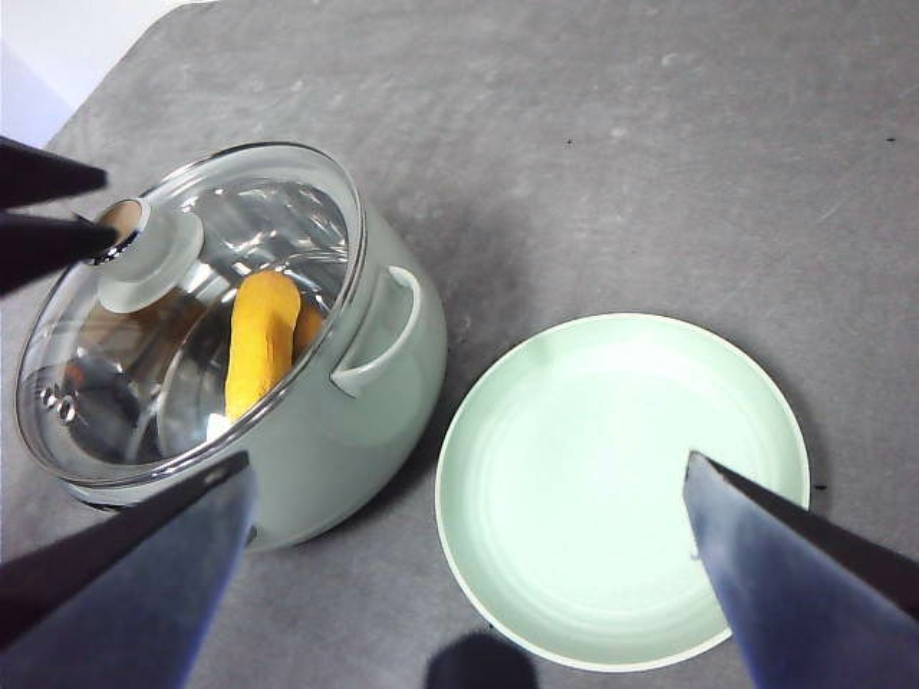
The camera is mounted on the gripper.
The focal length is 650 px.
Q1. Between the plate at pixel (569, 544) and the lid at pixel (125, 358), which sits closer to the tool tip?
A1. the plate

